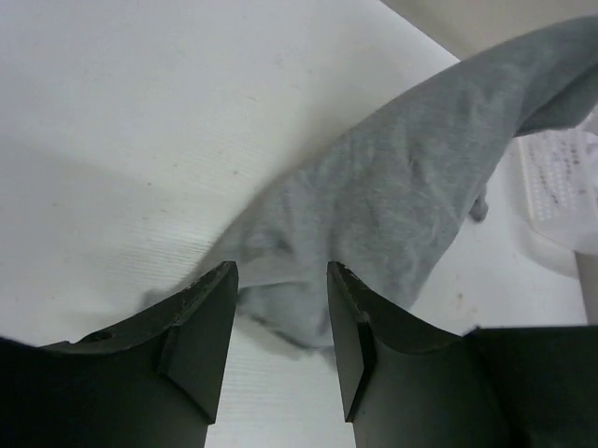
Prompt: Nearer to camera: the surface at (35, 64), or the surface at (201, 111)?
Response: surface at (35, 64)

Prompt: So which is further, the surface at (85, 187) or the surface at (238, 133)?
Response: surface at (238, 133)

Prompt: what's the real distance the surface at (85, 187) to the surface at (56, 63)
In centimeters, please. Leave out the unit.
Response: 10.1

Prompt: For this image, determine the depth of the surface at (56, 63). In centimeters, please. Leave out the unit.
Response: 27.6

